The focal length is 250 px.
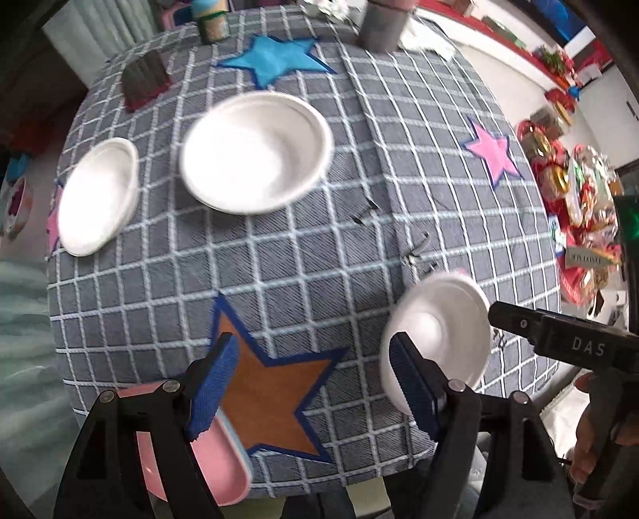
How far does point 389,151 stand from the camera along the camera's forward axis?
264 mm

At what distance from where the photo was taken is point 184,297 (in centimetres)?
22.6

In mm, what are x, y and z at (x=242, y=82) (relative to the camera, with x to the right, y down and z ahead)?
(-105, -261, 256)

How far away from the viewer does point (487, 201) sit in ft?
0.899

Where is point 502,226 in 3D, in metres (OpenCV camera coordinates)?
(0.262, -0.062, 0.273)

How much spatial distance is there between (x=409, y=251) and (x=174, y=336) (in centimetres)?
27.0

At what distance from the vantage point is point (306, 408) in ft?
0.748

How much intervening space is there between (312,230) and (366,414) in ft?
0.683

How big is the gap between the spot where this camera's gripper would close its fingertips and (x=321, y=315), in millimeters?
111

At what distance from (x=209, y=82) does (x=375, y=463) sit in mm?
557

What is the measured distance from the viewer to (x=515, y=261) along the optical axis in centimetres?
27.0

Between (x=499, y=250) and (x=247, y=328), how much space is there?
330 mm

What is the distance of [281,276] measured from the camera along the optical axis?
0.791ft

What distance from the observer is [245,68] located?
0.260m

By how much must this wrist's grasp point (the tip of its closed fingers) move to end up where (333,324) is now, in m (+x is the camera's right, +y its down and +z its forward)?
(0.016, 0.020, 0.110)

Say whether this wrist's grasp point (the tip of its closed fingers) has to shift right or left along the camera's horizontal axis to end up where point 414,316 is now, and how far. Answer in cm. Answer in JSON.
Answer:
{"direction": "right", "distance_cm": 10.1}

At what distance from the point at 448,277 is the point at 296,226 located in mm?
159

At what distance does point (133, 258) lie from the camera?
0.723ft

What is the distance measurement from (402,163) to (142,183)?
0.318 m

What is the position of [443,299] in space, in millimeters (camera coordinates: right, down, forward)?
(130, 31, 230)

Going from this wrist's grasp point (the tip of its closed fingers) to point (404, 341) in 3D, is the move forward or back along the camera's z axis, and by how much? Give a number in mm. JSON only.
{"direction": "back", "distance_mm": 32}

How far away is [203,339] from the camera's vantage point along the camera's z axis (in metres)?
0.225
